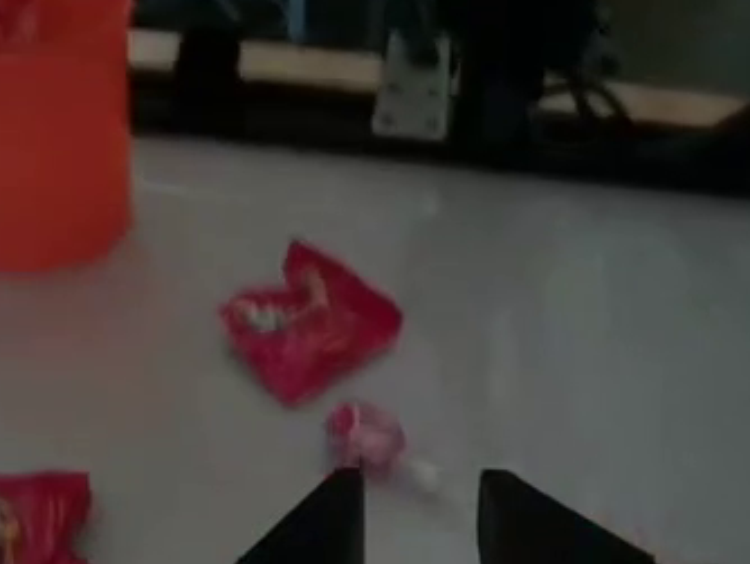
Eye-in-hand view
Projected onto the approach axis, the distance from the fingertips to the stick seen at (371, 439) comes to 7 in.
